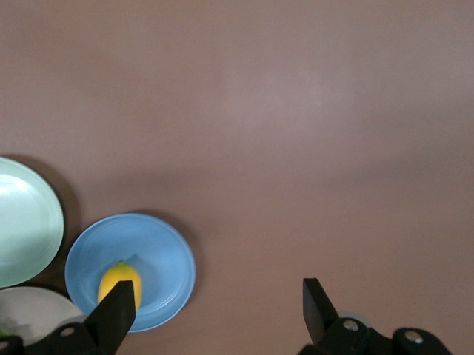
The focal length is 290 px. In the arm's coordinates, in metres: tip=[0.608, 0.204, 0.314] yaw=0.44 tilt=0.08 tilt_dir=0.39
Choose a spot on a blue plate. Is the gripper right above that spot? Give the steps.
Blue plate: pixel (159, 251)
Spot straight below the gripper: (215, 192)
Offset right in the picture ≈ -0.091 m
Offset up in the picture ≈ -0.093 m
Picture right, in the arm's axes = (cos(yaw), sin(yaw)) = (cos(0.44), sin(0.44)) = (0.905, 0.426)
Picture up, in the arm's axes = (-sin(yaw), cos(yaw)) = (-0.426, 0.905)
Move = offset right × picture right + offset up × picture up = -0.091 × (0.905, 0.426) + (-0.093) × (-0.426, 0.905) = (-0.043, -0.123) m
New position = tip + move = (0.608, 0.204) + (-0.043, -0.123) = (0.565, 0.081) m
Length of the move = √((-0.043)² + (-0.123)²) = 0.130 m
Lined up (within 0.02 m)? 0.130 ≥ 0.02, so no
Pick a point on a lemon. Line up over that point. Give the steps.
Lemon: pixel (118, 273)
Spot straight below the gripper: (215, 192)
Offset right in the picture ≈ -0.147 m
Offset up in the picture ≈ -0.112 m
Picture right, in the arm's axes = (cos(yaw), sin(yaw)) = (cos(0.44), sin(0.44)) = (0.905, 0.426)
Picture up, in the arm's axes = (-sin(yaw), cos(yaw)) = (-0.426, 0.905)
Move = offset right × picture right + offset up × picture up = -0.147 × (0.905, 0.426) + (-0.112) × (-0.426, 0.905) = (-0.085, -0.164) m
New position = tip + move = (0.608, 0.204) + (-0.085, -0.164) = (0.523, 0.040) m
Length of the move = √((-0.085)² + (-0.164)²) = 0.185 m
Lined up already (within 0.02 m)? 0.185 ≥ 0.02, so no
